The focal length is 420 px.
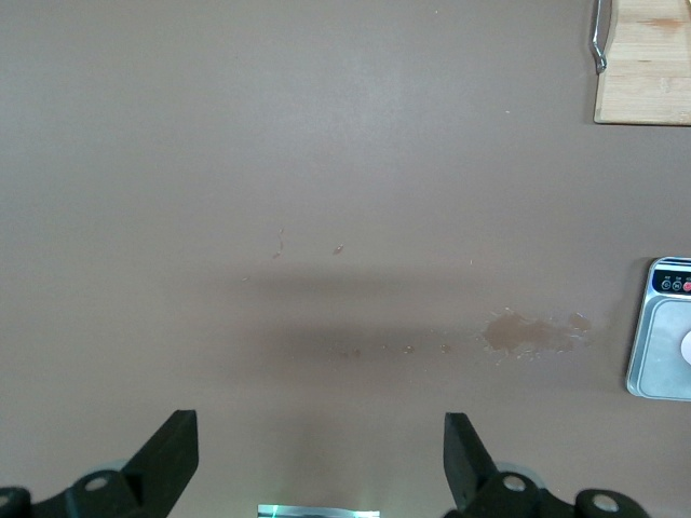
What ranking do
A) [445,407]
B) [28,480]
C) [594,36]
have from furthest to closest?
[28,480] → [445,407] → [594,36]

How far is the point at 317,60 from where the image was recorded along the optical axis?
1.747 feet

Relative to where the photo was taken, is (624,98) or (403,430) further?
(403,430)

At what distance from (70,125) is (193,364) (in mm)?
370

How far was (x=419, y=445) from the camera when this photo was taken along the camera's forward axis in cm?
64.1

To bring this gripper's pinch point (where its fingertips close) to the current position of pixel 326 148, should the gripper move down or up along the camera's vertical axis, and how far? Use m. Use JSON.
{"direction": "up", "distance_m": 0.215}

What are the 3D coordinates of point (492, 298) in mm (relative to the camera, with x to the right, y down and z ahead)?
(204, 49, 592)

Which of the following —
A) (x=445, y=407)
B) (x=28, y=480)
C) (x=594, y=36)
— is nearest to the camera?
(x=594, y=36)

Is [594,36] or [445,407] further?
[445,407]

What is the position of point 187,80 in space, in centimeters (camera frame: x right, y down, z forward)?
(-21.0, -23.9, 54.1)

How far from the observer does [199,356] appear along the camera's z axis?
2.036ft

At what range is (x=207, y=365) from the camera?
0.623 metres

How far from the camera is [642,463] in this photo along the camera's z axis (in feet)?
2.092

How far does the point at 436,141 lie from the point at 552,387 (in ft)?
1.305

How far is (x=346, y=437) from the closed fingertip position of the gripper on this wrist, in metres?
0.520

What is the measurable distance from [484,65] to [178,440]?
0.551m

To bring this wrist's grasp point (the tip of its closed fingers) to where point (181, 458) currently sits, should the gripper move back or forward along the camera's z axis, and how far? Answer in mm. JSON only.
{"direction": "back", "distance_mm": 27}

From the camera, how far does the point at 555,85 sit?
1.745 feet

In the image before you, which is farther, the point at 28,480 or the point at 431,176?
the point at 28,480

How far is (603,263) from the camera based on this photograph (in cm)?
57.7

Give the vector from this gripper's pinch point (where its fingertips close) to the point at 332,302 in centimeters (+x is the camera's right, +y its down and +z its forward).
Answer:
(-1.4, -0.6, 43.5)

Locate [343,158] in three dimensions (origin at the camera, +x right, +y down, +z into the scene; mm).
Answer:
(-7, -140, 557)

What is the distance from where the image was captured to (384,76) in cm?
53.4

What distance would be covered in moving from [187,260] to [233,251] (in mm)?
68

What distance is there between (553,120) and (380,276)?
1.003 feet

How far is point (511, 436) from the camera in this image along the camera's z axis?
0.634 m

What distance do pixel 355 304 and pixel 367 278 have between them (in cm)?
4.2
